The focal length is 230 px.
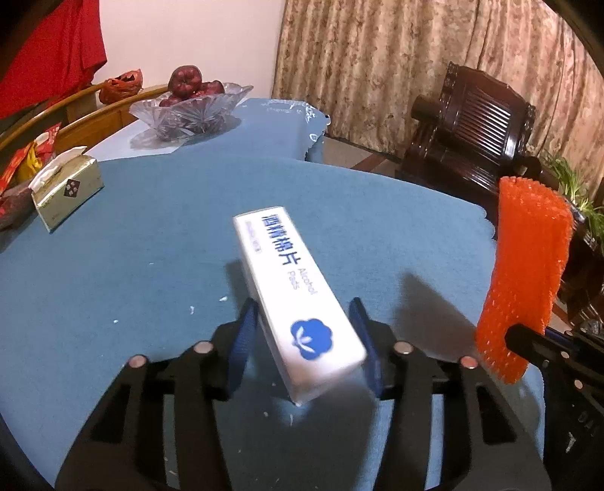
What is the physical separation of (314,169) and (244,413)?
26.5 cm

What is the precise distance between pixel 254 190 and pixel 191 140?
0.796 ft

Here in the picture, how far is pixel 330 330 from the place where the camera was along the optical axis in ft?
0.28

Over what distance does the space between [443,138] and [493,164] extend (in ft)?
1.29

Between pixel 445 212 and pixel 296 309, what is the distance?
25.3cm

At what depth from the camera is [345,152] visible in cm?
172.2

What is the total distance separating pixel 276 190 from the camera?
0.25m

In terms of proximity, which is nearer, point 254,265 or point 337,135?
point 254,265

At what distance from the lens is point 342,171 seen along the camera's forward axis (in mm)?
277

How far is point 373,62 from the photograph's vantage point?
1374 mm

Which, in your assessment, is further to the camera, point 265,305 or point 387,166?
point 387,166

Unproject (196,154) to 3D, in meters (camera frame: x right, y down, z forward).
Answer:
(-0.169, -0.147, 0.319)

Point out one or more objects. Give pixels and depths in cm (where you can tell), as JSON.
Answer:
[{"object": "tissue box", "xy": [68, 189]}, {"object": "red plastic bag", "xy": [120, 84]}, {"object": "glass fruit bowl", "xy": [189, 109]}, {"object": "blue tablecloth", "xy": [151, 264], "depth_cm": 16.6}]

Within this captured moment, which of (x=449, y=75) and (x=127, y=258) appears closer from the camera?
(x=127, y=258)

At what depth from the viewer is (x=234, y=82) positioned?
5.085 feet

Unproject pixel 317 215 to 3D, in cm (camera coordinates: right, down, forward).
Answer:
(1.4, -3.2, 22.7)

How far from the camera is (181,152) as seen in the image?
329mm

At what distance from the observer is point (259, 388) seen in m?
0.12
